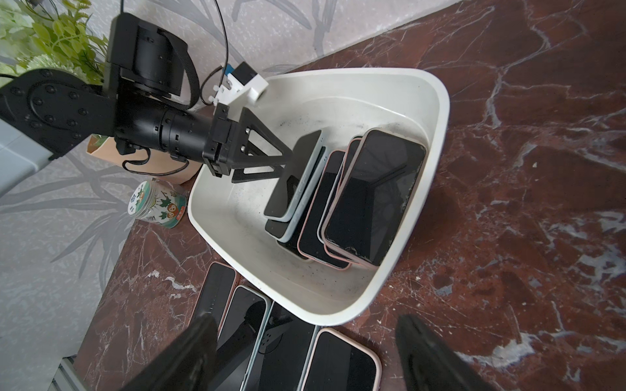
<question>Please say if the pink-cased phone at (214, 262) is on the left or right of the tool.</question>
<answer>Left</answer>
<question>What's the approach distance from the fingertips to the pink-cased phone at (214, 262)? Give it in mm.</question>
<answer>About 244 mm</answer>
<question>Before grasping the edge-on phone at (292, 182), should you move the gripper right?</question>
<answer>No</answer>
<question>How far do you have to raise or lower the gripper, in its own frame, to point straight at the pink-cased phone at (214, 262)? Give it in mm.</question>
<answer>Down by 190 mm</answer>
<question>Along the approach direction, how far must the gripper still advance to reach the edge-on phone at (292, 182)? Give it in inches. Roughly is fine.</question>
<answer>About 9 in</answer>
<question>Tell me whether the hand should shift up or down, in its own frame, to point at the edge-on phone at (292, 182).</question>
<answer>Down</answer>
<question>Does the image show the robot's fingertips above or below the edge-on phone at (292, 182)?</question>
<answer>Below</answer>
